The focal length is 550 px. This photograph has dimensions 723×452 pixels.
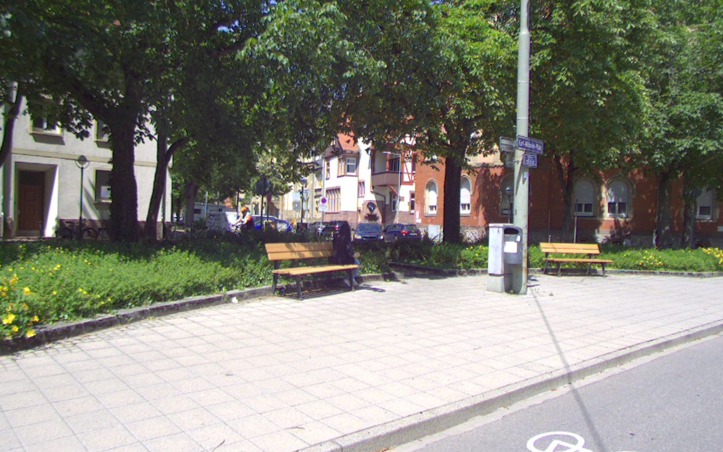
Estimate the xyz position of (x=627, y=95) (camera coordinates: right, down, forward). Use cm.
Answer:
(782, -371, 1722)

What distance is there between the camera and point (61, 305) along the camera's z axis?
5671mm

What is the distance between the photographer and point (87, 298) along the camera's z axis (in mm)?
5936

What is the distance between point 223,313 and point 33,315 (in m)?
2.42

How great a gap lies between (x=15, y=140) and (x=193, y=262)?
20.4 metres

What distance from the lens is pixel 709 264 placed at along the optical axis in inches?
702

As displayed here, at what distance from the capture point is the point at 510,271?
37.4 ft

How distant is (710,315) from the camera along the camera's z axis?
980cm

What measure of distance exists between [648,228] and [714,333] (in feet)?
101

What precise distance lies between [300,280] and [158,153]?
18188 mm

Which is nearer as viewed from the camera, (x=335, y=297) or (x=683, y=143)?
(x=335, y=297)

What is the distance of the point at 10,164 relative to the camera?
76.7 feet

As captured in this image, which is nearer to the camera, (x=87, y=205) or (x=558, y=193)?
(x=87, y=205)

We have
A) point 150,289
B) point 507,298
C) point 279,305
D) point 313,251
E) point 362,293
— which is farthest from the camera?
point 313,251

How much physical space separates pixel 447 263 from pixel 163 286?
8.86 meters

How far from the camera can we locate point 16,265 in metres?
6.59

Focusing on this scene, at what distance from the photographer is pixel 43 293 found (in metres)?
5.70

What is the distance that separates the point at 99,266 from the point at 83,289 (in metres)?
1.50

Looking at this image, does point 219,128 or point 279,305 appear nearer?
point 279,305

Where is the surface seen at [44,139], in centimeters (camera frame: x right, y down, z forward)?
(-1483, -391, 2450)

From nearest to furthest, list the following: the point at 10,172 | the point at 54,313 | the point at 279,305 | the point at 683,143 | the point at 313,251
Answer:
1. the point at 54,313
2. the point at 279,305
3. the point at 313,251
4. the point at 683,143
5. the point at 10,172

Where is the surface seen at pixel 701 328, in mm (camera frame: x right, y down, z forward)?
(4906, 1445, 8560)

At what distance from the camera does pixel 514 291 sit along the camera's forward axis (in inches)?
443
